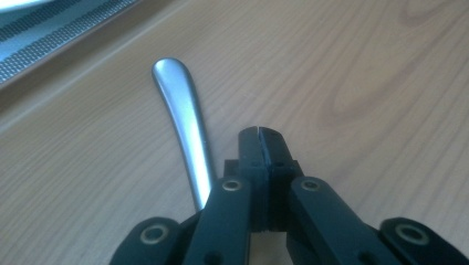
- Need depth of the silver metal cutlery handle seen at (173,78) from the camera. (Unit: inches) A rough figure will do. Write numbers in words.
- five inches
